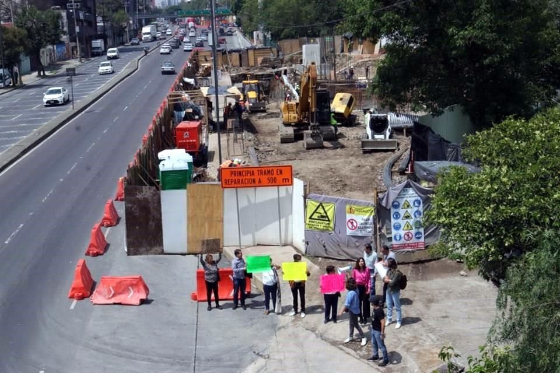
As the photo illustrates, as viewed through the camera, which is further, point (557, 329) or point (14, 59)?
point (14, 59)

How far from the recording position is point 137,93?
5797 centimetres

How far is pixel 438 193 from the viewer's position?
509 inches

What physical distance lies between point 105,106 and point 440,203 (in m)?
42.1

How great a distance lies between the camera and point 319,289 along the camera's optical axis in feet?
57.8

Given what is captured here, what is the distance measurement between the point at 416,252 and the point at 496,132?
189 inches

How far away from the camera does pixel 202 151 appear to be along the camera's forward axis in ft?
112

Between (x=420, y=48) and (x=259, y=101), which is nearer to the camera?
(x=420, y=48)

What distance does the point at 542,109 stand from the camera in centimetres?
2378

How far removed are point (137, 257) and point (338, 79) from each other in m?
45.7

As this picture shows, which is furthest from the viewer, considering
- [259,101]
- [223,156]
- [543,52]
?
[259,101]

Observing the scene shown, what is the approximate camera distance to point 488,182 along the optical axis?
11938 mm

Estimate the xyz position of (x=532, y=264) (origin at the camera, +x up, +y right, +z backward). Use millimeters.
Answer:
(-1006, 3241, -9766)

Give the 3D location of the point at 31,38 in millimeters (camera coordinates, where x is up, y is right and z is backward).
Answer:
(14715, -24700, -75812)

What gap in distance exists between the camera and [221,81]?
213ft

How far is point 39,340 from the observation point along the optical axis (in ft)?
49.6

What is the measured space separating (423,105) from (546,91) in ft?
13.9

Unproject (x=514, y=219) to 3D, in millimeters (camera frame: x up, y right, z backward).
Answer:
(-498, 3547, -11508)

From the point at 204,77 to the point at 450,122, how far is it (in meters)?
42.8

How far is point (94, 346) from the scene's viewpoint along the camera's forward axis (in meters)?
14.8

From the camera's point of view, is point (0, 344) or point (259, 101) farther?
point (259, 101)

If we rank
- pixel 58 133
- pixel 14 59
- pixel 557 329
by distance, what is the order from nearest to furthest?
pixel 557 329 < pixel 58 133 < pixel 14 59

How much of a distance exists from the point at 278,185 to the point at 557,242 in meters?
11.1
